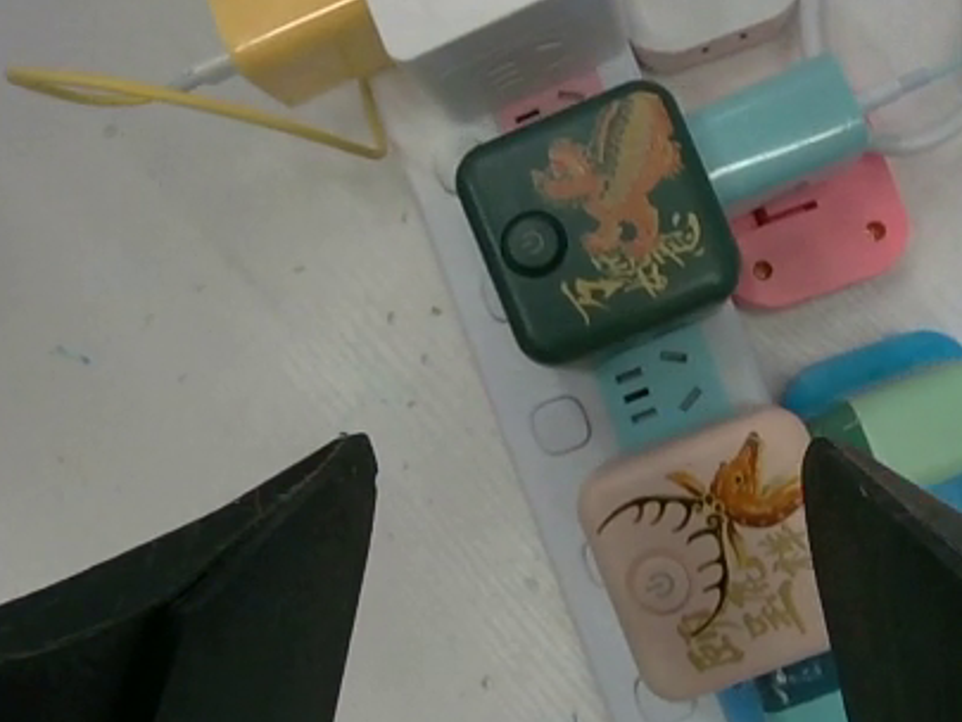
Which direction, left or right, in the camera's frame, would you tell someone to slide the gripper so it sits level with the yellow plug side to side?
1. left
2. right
1. left
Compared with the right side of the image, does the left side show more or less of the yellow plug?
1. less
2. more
2. more
